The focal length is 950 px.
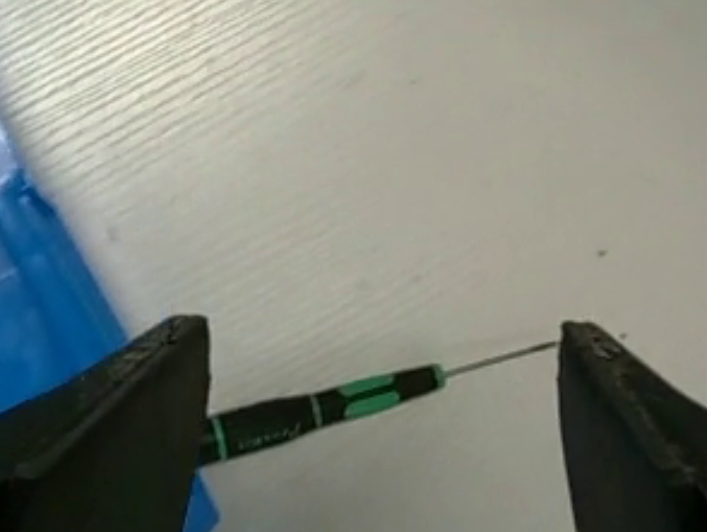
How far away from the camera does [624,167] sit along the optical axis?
0.378 meters

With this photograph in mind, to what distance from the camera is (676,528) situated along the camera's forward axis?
3.01 inches

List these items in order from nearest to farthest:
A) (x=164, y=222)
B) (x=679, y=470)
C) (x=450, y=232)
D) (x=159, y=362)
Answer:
1. (x=679, y=470)
2. (x=159, y=362)
3. (x=164, y=222)
4. (x=450, y=232)

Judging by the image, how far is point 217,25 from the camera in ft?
1.125

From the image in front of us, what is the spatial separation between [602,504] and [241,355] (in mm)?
249

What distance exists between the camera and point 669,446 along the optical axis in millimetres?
91

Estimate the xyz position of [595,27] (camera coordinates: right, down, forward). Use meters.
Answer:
(0.098, -0.096, 0.374)

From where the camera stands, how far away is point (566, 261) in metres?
0.373

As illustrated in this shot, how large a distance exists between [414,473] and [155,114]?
0.536 feet

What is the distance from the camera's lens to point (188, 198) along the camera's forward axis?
34.2 cm

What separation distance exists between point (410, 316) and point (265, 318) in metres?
0.055

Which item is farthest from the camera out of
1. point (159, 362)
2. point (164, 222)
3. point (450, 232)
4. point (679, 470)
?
point (450, 232)

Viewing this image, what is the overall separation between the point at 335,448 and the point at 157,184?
0.381 ft

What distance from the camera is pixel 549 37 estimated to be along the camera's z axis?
14.57 inches

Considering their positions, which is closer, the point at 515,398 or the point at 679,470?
the point at 679,470

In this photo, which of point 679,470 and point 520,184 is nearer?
point 679,470

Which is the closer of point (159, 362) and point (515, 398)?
point (159, 362)

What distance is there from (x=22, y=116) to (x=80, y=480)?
259 millimetres

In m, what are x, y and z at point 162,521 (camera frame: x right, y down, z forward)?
(-0.025, 0.033, 0.125)

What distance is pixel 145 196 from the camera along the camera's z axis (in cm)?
33.9

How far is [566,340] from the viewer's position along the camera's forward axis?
135 mm

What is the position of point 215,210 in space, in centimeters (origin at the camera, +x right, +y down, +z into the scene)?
(-4.9, -2.0, 34.3)

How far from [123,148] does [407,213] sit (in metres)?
0.106
